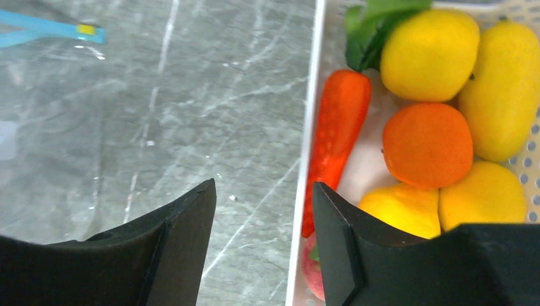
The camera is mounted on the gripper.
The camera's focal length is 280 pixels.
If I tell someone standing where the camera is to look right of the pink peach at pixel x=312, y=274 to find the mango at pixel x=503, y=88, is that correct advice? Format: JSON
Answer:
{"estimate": "yes"}
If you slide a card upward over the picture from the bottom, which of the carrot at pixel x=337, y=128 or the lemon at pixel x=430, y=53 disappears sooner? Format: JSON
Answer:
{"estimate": "the carrot"}
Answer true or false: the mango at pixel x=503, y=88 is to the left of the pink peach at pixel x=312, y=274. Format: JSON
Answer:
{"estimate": "false"}
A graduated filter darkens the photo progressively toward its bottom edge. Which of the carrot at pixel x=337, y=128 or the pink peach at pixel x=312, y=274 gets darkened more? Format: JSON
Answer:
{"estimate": "the pink peach"}
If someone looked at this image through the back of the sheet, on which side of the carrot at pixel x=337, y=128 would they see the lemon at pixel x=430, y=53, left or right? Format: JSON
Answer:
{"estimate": "left"}
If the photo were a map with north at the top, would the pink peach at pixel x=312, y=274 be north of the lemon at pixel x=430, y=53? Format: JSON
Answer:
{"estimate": "no"}
